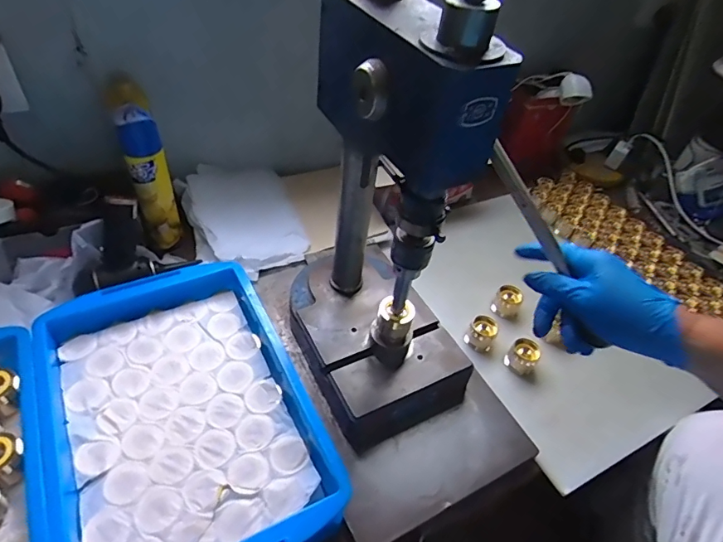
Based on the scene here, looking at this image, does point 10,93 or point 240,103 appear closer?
point 10,93

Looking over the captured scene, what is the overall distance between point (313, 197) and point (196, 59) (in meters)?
0.319

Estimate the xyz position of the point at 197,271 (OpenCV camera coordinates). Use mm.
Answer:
(-215, 1, 605)

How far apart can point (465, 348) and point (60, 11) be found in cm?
68.8

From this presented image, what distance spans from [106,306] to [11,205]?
0.220m

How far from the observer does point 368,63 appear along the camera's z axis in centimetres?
36.1

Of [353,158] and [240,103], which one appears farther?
[240,103]

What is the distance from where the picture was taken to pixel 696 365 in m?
0.348

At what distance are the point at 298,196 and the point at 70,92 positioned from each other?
41.4 cm

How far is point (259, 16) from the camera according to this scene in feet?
2.292

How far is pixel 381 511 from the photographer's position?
1.610 feet

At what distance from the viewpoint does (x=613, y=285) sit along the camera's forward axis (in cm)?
36.5

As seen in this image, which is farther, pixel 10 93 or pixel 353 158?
pixel 10 93

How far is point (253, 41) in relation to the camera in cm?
72.6

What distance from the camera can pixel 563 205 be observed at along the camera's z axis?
35.80 inches

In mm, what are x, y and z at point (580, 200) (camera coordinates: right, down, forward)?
(438, -142, 920)

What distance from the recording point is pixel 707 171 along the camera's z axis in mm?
854

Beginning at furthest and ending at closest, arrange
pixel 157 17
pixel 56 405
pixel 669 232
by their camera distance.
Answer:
pixel 669 232 > pixel 157 17 > pixel 56 405

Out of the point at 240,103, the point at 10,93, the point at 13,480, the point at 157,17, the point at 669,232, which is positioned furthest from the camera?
the point at 669,232

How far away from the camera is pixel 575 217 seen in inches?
34.87

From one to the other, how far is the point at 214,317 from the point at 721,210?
36.15 inches

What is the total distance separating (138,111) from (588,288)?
584 mm

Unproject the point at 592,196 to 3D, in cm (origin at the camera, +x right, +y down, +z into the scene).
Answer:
(46.4, -14.9, 92.6)
